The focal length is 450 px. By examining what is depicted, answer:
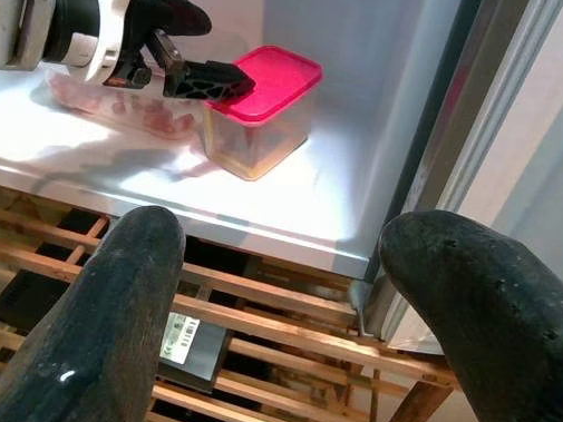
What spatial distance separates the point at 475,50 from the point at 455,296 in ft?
0.443

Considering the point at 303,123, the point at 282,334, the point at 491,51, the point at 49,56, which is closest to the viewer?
the point at 491,51

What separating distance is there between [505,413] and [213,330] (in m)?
0.385

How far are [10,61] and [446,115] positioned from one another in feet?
0.684

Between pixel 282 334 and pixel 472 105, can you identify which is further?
pixel 282 334

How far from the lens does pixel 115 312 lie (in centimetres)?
6.2

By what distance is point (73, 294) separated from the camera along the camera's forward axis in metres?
0.064

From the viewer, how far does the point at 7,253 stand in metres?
0.334

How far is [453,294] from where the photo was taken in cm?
7.9

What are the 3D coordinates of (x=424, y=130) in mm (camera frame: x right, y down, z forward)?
(72, -41, 230)

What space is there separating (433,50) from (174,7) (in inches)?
5.98

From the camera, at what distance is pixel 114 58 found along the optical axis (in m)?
0.232

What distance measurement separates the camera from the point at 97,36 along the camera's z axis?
0.225m

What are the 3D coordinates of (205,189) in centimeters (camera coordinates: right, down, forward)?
(-5.6, -1.6, 33.2)

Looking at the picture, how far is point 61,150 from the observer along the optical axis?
34.9cm

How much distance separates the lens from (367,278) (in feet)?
0.996

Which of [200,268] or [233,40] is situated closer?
[200,268]

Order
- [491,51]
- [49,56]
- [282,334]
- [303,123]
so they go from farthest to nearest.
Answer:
1. [303,123]
2. [282,334]
3. [49,56]
4. [491,51]

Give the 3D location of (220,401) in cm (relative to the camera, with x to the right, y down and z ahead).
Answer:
(-5.9, 18.2, 43.1)

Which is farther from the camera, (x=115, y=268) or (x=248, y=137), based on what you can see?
(x=248, y=137)

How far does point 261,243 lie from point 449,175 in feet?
0.515

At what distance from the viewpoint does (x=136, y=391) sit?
0.067m
